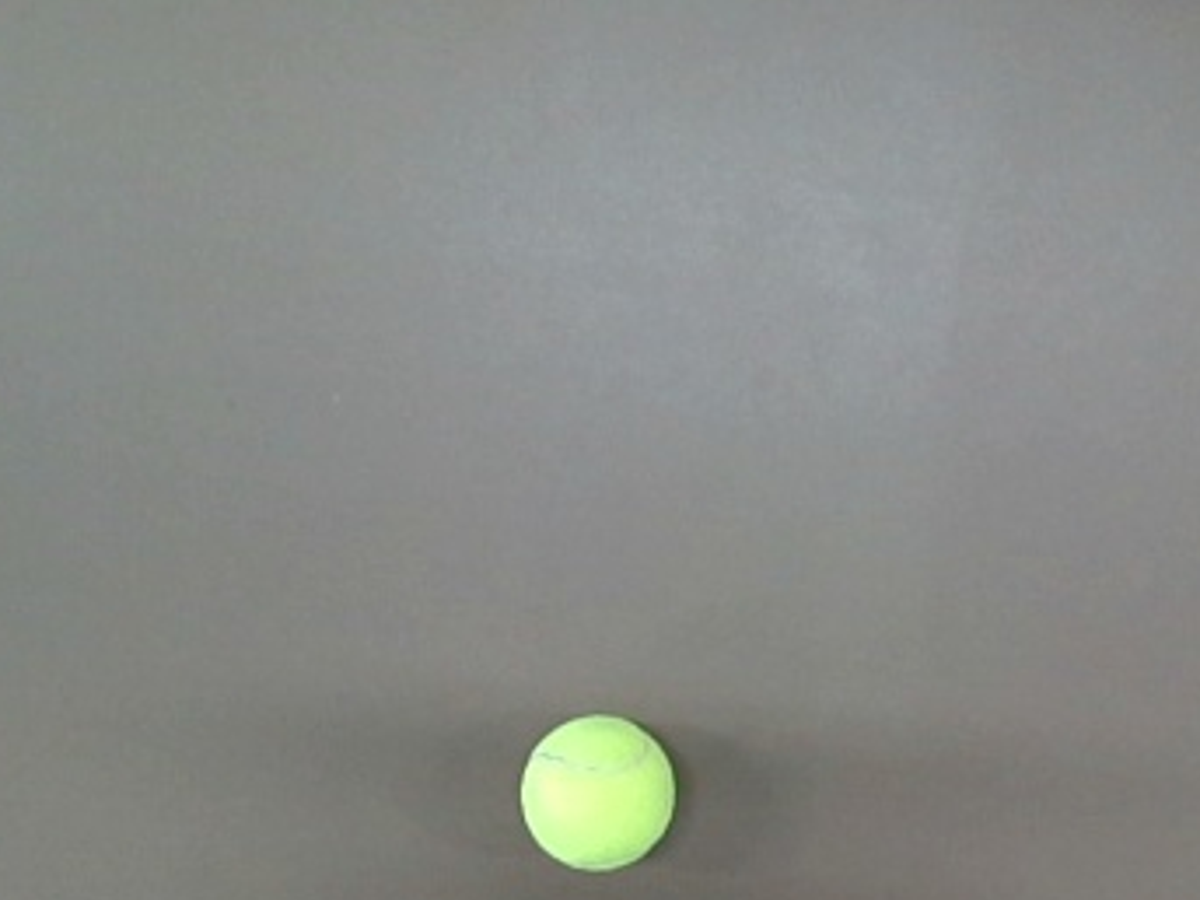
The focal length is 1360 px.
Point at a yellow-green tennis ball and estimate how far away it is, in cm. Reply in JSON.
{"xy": [600, 775], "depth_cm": 55.6}
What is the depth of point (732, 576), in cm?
59.8
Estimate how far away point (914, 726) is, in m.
0.61
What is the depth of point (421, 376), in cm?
58.2
